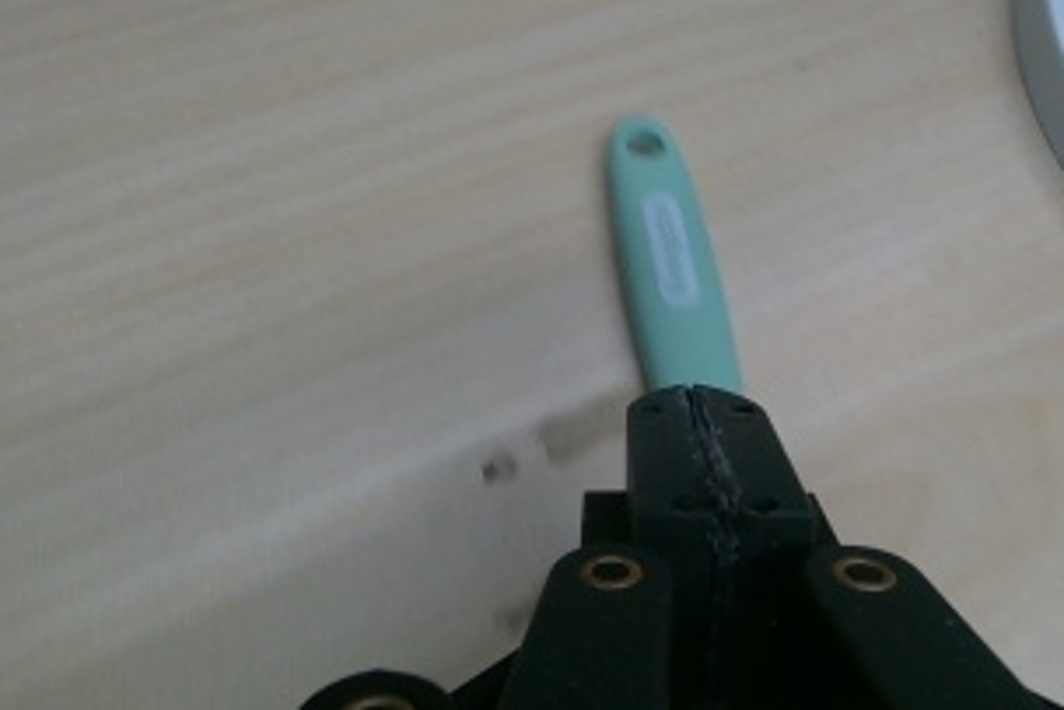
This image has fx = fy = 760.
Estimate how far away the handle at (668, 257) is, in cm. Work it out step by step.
Actual span ≈ 1.8 cm
Opposite edges: (619, 268), (712, 249)
Span in the image = √((712 - 619)² + (268 - 249)²) = 95 px
Depth = focal length · actual span / span in the image = 760 · 1.8 / 95 = 14.4 cm
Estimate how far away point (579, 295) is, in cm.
14.7
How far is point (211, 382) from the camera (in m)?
0.134
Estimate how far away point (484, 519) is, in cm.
12.9
